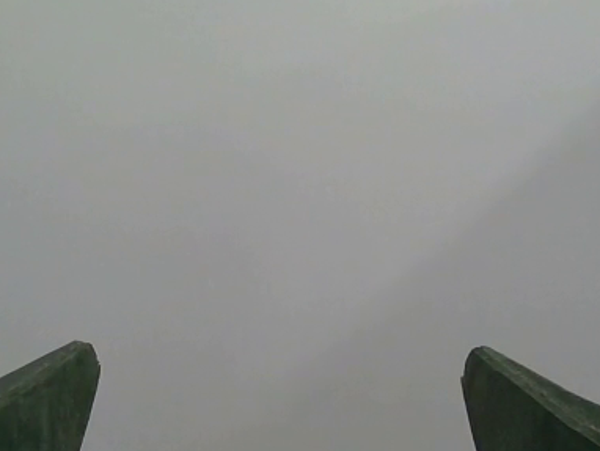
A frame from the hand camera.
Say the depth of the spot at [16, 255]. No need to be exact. 0.37 metres.
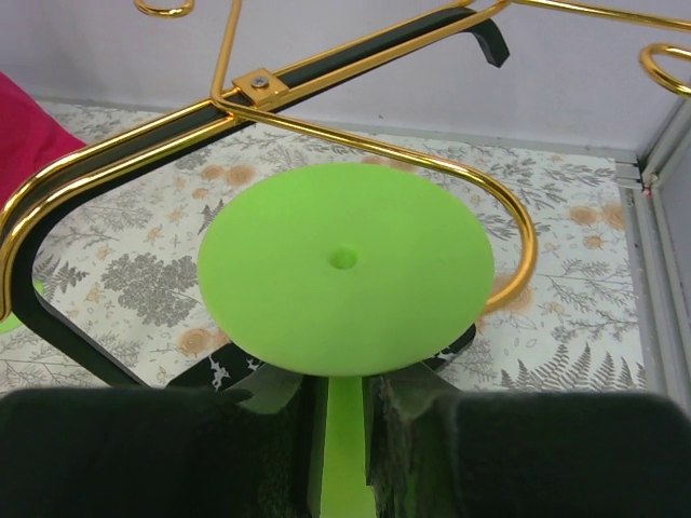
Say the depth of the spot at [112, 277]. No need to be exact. 0.48 metres.
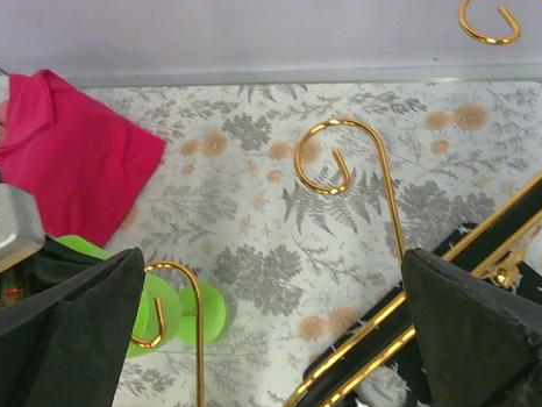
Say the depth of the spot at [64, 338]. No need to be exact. 0.10 metres.
